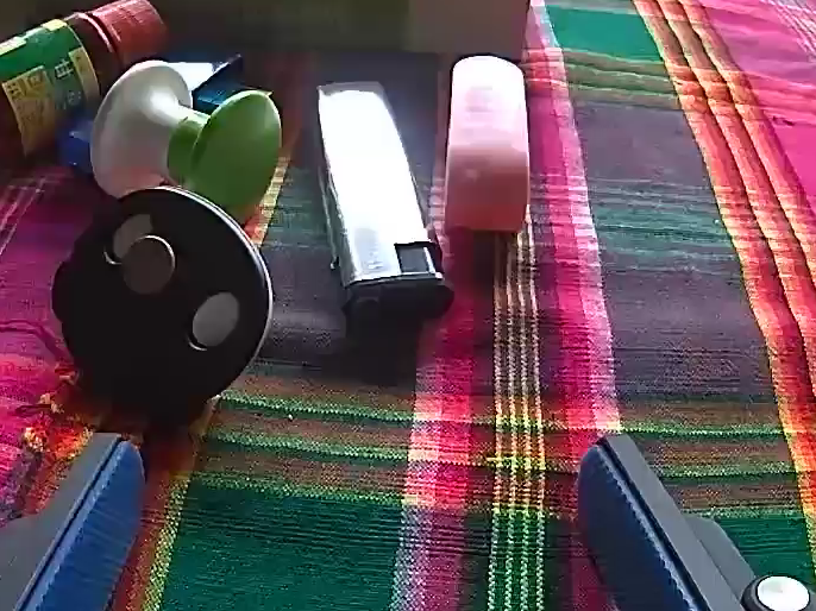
<question>Ranking the pink case located at [488, 139] and the black disc located at [164, 289] by distance from the camera, which comes out farther?</question>
<answer>The pink case</answer>
<question>Judging by the image, how wide do you think the pink case located at [488, 139] is?</question>
<answer>1.8 centimeters</answer>
